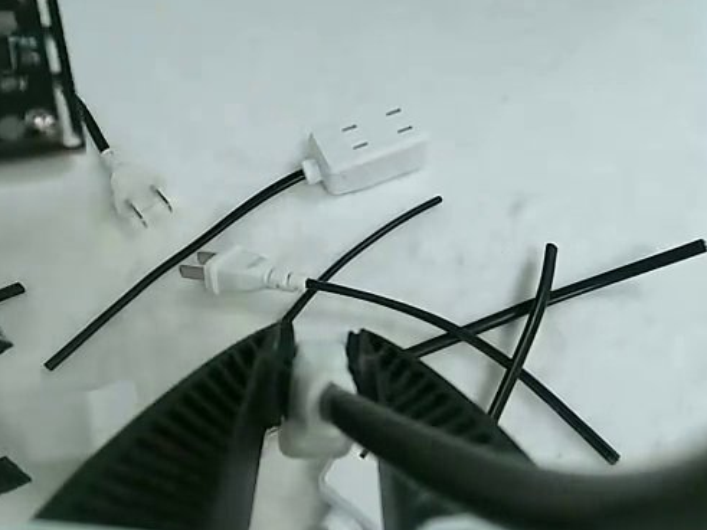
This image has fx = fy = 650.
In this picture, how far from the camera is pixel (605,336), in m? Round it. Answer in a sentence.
From the lens, pixel (605,336) is about 0.25 metres away.
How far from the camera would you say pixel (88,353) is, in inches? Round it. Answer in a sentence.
Along the camera's viewing axis, pixel (88,353) is 10 inches out.
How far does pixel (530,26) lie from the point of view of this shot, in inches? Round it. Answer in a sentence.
Measured from the camera, pixel (530,26) is 14 inches away.
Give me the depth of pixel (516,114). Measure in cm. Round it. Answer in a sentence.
From the lens, pixel (516,114) is about 32 centimetres away.
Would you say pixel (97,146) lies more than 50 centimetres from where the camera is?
No
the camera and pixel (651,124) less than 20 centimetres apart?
No
